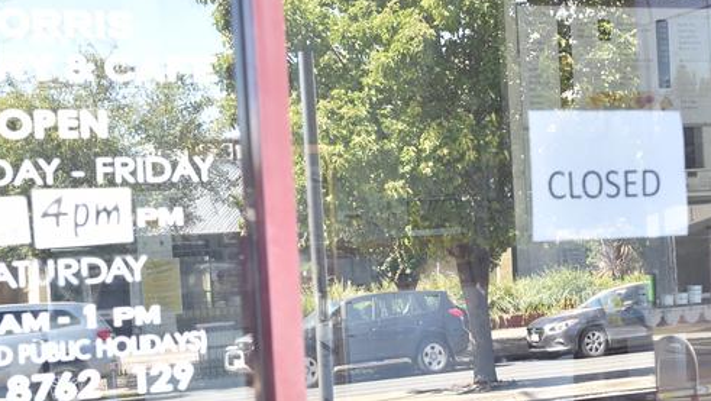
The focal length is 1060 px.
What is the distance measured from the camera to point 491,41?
3804 millimetres

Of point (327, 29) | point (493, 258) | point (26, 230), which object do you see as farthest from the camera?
point (493, 258)

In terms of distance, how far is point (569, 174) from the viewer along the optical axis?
353cm

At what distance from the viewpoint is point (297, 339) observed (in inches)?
85.3

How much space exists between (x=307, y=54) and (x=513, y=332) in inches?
51.3

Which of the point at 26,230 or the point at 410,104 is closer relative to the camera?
the point at 26,230

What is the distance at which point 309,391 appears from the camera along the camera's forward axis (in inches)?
109

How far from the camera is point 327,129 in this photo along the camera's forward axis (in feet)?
10.3

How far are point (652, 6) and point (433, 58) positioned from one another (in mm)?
1088

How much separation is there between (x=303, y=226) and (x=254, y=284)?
63 cm

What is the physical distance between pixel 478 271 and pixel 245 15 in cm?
172

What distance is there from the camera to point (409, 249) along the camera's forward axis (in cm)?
349

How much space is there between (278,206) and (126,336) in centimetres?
40

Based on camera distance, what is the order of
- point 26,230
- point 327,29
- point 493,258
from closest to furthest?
point 26,230, point 327,29, point 493,258

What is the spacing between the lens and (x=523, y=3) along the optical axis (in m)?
3.86

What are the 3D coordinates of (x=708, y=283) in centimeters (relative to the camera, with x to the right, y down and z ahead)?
(138, 32, 417)

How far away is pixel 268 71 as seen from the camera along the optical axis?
2.15 metres

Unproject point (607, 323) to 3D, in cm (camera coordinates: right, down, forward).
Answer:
(97, 48, 411)

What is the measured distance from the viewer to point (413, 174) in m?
3.55

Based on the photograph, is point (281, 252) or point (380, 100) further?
point (380, 100)

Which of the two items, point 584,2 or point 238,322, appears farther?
point 584,2

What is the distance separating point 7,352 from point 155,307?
303 mm

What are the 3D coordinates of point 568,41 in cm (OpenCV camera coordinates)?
(80, -60, 398)
